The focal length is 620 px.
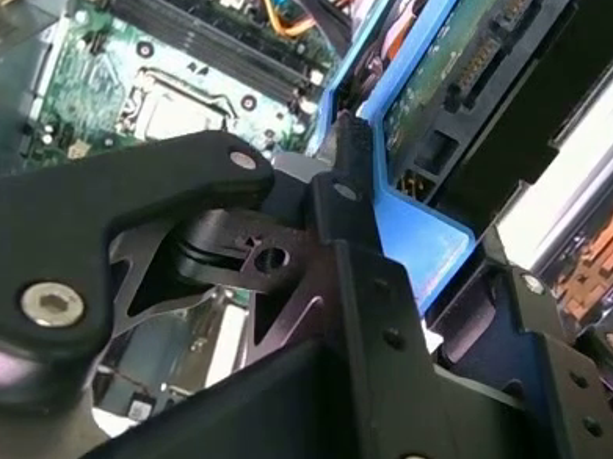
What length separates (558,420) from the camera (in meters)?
0.081

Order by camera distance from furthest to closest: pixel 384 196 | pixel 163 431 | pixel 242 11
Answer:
pixel 242 11, pixel 384 196, pixel 163 431

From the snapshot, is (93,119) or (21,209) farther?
(93,119)

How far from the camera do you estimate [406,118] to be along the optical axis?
14.1 cm

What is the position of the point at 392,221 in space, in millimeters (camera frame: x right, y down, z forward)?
(18, -2, 130)

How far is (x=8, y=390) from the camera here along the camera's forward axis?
0.066m

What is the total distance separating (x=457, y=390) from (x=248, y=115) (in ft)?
1.211

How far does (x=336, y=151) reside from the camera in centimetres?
13.4

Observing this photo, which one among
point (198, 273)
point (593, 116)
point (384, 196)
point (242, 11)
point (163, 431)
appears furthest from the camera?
point (593, 116)

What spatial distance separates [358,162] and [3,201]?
0.234 feet

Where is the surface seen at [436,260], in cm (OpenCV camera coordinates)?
(2.8, 0.7, 13.2)

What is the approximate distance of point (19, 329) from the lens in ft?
0.212

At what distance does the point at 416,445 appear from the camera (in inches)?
2.63

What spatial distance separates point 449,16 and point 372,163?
3.8 cm

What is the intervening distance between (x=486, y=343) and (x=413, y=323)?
37 millimetres

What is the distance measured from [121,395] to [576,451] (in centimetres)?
35.4

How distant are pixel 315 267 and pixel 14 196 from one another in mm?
43

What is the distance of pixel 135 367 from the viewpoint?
41.6 centimetres

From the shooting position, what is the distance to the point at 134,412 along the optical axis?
0.383 m

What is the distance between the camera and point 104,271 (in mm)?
75

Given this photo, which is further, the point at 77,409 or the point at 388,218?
the point at 388,218

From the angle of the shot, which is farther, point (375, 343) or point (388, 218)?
point (388, 218)

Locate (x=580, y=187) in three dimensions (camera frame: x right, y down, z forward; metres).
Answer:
(0.214, -0.033, 0.466)
